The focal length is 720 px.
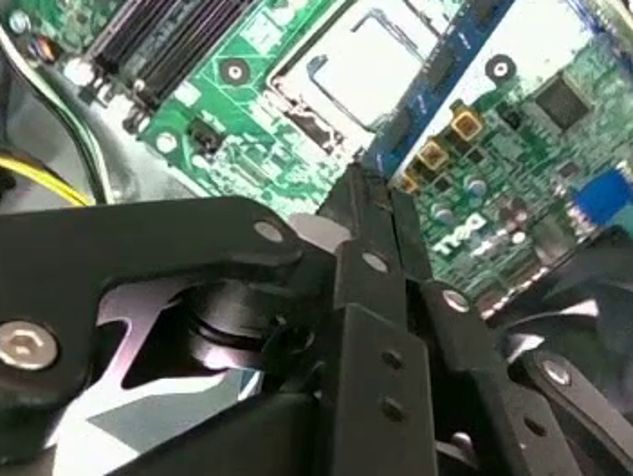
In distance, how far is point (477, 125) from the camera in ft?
0.955

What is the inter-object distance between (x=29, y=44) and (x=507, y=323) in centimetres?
21.8

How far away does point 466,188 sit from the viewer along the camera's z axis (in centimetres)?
31.0

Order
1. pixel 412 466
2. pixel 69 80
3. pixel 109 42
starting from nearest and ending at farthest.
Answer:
pixel 412 466 → pixel 109 42 → pixel 69 80

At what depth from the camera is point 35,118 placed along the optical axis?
308 mm

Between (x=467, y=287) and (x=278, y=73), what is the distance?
0.443ft

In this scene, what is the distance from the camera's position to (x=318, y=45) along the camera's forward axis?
28.0 centimetres

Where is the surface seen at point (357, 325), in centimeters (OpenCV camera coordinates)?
(0.6, 1.2, 9.6)

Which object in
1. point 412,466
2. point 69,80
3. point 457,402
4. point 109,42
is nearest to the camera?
point 412,466

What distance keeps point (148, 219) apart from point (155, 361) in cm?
2.1

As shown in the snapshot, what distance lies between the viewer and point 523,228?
322mm

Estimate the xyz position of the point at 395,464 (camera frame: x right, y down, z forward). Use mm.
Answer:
(8, 24, 75)

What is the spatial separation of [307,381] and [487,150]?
22.8cm

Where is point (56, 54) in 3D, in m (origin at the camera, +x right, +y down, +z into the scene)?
(-0.102, -0.072, 0.281)

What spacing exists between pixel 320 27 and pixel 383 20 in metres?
0.024

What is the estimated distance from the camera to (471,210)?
318 millimetres

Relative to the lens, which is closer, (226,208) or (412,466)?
(412,466)

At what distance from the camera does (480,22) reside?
17.0 cm

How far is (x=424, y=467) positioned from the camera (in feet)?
0.249

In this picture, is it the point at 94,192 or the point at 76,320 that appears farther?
the point at 94,192

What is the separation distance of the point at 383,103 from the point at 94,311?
22.2 cm

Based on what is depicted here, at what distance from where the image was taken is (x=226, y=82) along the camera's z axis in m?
0.290

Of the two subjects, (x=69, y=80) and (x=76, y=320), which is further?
(x=69, y=80)
